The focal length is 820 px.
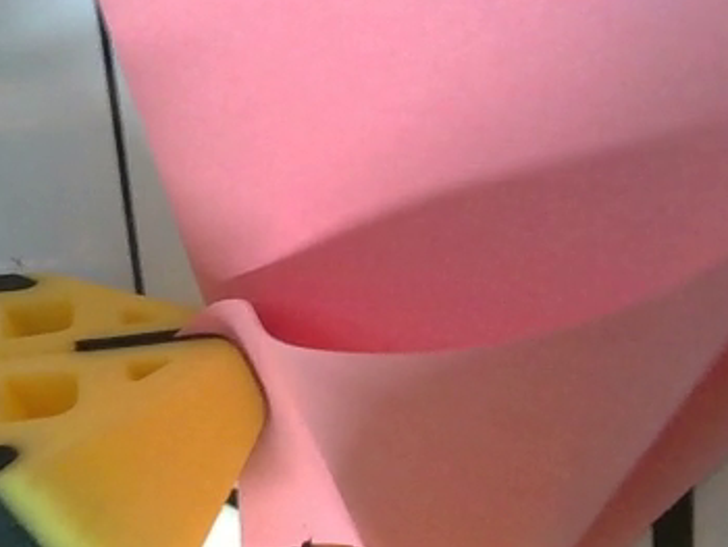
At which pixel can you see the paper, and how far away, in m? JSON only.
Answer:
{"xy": [496, 73], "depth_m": 0.080}

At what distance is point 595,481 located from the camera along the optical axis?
8.0cm

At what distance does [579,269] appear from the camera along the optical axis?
0.077 meters

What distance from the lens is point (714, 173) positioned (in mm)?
67

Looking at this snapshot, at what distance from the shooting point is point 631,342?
0.075 m

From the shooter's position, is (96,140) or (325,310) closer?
(325,310)

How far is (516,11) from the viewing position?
0.253 feet

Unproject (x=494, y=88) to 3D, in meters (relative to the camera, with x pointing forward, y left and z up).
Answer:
(0.080, -0.012, 0.018)

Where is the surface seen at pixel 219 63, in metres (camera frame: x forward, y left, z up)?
(0.110, 0.020, 0.028)

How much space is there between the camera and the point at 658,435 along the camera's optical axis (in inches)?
2.93

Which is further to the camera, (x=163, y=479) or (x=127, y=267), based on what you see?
(x=127, y=267)

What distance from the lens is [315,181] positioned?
0.333 ft

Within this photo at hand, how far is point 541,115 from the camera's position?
0.254ft

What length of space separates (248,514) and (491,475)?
0.054 metres

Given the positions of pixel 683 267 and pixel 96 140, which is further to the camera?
pixel 96 140

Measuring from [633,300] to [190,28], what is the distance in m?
0.072

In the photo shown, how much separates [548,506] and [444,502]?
1.5cm
